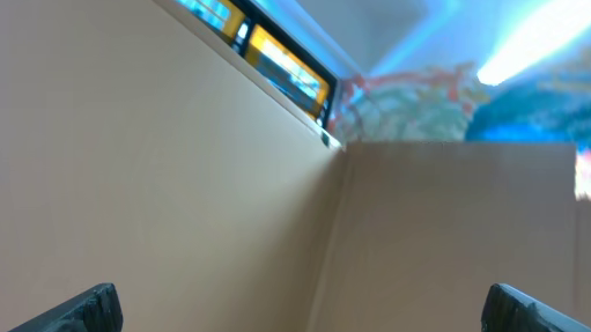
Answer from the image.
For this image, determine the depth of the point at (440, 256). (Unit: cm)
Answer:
96.4
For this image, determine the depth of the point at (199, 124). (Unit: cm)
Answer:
81.3
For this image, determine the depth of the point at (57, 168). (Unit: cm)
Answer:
61.1
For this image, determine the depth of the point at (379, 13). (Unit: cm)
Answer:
280.6
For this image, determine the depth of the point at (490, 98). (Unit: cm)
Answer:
243.3
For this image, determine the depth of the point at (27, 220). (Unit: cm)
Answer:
58.3
